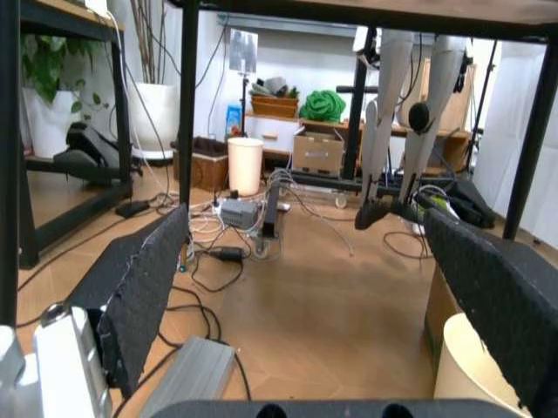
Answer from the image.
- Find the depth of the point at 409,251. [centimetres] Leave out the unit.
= 145.6
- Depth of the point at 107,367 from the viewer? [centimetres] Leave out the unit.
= 7.4
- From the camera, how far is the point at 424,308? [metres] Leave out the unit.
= 1.076
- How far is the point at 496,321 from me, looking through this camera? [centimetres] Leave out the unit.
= 8.5
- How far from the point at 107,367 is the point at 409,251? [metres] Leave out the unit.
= 1.563
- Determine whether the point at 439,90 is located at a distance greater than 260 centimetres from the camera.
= no
